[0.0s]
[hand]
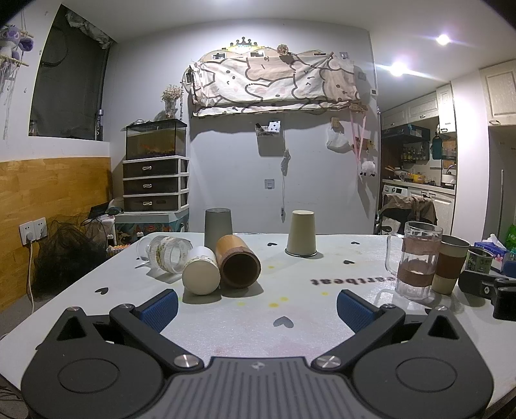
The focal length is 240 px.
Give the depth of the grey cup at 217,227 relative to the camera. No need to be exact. About 55 centimetres
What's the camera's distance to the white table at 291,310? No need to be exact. About 36 centimetres
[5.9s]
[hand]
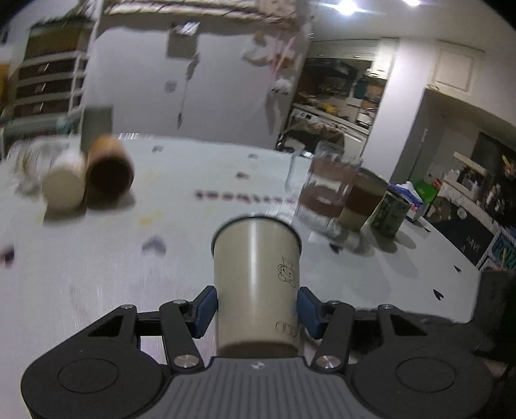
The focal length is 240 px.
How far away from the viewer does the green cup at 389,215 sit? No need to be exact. About 42 centimetres
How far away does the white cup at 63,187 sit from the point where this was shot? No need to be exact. About 23 centimetres
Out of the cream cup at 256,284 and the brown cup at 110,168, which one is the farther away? The brown cup
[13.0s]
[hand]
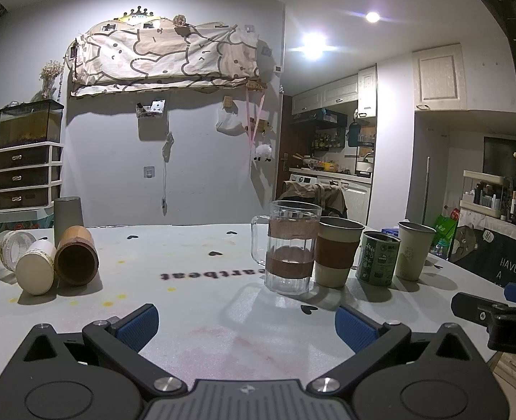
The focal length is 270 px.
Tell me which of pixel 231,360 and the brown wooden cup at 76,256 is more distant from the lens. The brown wooden cup at 76,256
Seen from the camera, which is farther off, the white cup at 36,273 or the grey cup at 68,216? The grey cup
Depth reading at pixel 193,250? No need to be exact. About 54 centimetres
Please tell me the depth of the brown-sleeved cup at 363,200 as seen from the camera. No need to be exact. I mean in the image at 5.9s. About 38 centimetres
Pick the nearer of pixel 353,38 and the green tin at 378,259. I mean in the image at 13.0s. The green tin at 378,259
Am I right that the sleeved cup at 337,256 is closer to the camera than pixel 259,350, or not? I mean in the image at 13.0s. Nope
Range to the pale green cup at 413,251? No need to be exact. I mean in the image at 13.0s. About 44 centimetres
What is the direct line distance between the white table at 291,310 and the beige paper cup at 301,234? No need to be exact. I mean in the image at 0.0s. About 26 centimetres
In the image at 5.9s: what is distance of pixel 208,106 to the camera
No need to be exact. About 110 centimetres
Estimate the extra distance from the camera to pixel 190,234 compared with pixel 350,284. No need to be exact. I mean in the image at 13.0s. About 22 centimetres
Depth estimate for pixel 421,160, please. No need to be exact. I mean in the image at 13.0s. About 173 centimetres
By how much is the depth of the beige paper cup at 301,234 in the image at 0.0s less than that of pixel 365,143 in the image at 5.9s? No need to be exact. 139 centimetres
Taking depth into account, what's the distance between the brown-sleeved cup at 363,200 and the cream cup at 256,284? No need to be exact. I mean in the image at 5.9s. About 31 centimetres
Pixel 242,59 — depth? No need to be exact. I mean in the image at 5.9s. About 99 centimetres
